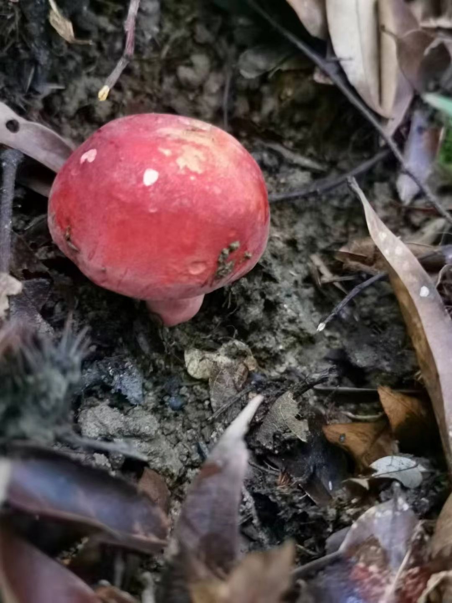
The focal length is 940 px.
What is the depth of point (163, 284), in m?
0.205
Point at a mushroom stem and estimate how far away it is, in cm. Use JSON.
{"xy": [175, 309], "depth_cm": 23.4}
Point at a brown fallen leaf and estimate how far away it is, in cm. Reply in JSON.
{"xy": [418, 154], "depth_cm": 28.5}
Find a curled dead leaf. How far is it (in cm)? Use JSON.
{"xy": [363, 440], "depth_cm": 22.8}
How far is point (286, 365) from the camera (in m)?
0.248
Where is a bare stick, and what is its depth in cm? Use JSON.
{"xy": [330, 181], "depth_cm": 27.4}
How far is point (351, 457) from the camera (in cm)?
22.7
